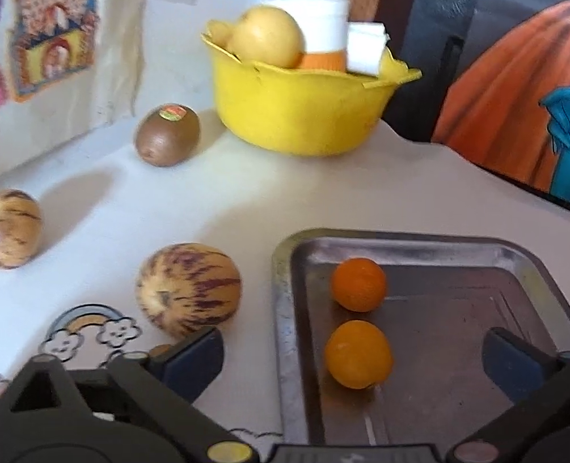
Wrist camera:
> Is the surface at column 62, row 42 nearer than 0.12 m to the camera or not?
No
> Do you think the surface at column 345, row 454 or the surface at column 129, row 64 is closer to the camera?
Closer: the surface at column 345, row 454
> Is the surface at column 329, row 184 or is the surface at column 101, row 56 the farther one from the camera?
Looks like the surface at column 329, row 184.
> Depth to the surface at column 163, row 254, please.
I'd say 0.201 m.
